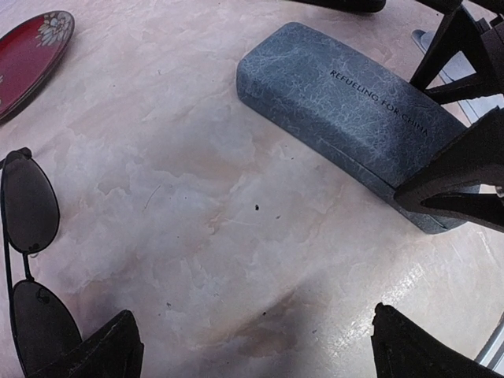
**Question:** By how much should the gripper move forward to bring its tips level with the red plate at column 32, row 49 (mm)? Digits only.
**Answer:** 182

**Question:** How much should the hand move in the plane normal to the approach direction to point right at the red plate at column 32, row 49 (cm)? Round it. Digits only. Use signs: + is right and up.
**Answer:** -23, 13

